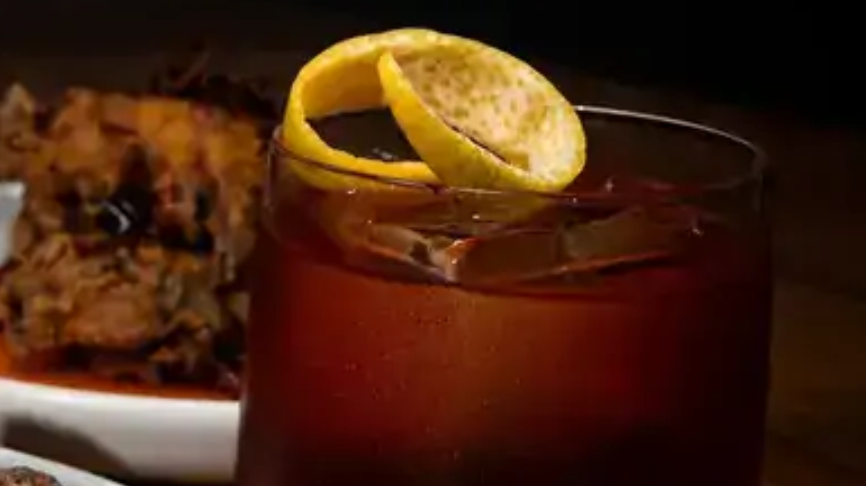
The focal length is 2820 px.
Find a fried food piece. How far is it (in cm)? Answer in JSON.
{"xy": [129, 235], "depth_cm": 63.5}
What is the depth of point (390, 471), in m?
0.438
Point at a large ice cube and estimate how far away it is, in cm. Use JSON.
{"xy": [509, 239], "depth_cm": 42.5}
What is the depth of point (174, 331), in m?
0.608
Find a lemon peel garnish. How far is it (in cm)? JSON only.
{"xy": [441, 113], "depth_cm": 44.6}
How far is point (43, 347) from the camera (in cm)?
60.7
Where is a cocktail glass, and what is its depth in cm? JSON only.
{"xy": [513, 428], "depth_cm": 42.8}
